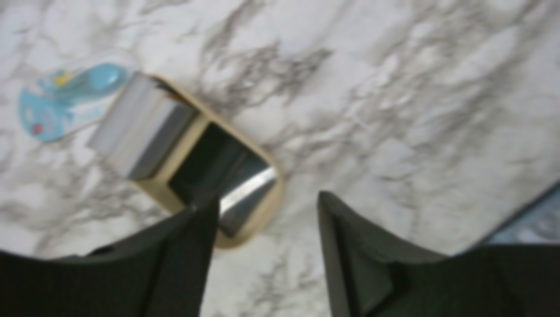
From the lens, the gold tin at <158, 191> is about 29.0 centimetres away.
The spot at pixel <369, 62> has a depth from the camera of 27.7 centimetres.
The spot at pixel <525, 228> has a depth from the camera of 24.9 centimetres.
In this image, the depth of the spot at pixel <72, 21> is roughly 33.2 centimetres.
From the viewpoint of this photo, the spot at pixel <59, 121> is 33.3 centimetres away.
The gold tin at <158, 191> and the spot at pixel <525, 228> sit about 34.3 centimetres from each other.
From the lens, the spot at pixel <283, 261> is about 29.4 centimetres away.
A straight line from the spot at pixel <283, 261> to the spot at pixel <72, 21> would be 36.6 centimetres long.
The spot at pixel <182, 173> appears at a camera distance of 29.9 centimetres.
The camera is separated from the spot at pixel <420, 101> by 27.0 centimetres.
